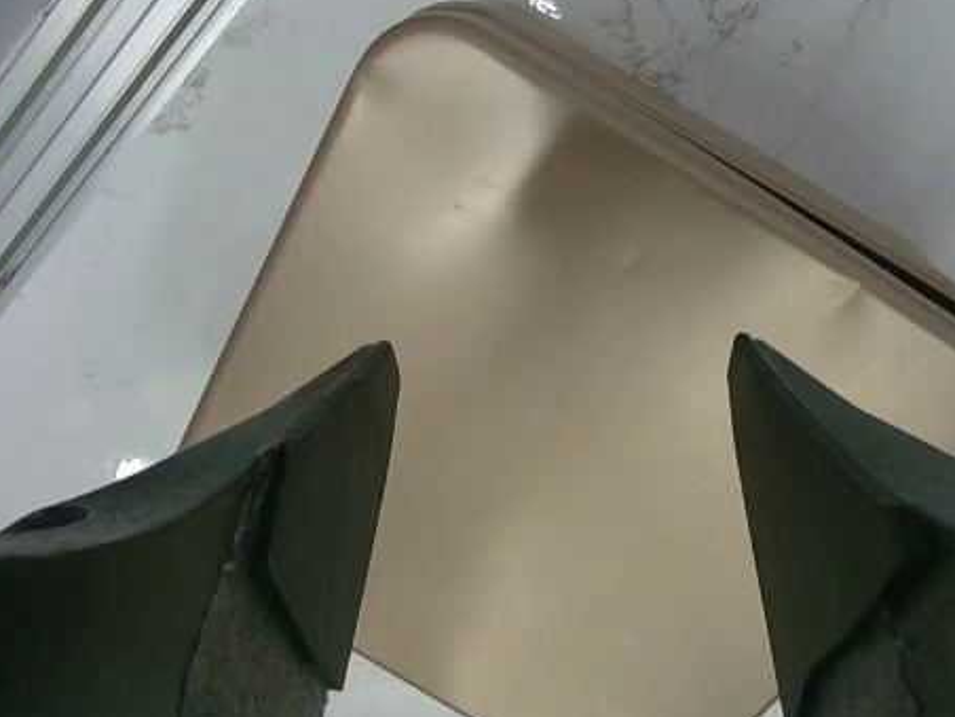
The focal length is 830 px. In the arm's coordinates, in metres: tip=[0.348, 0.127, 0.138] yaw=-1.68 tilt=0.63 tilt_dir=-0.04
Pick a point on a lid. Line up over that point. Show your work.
Lid: pixel (598, 385)
Going straight down, the gripper lands at: (574, 273)
Error right in the image ≈ 0.006 m
Error up in the image ≈ -0.031 m
Image right, in the arm's axes = (cos(yaw), sin(yaw)) = (cos(-1.68), sin(-1.68)) = (-0.109, -0.994)
Image up, in the arm's axes = (-sin(yaw), cos(yaw)) = (0.994, -0.109)
Move = error right × image right + error up × image up = 0.006 × (-0.109, -0.994) + (-0.031) × (0.994, -0.109) = (-0.031, -0.003) m
Target = tip + move = (0.348, 0.127) + (-0.031, -0.003) = (0.317, 0.124) m
Distance to move = √((-0.031)² + (-0.003)²) = 0.031 m
Lined up to begin with (within 0.02 m)? 0.031 ≥ 0.02, so no
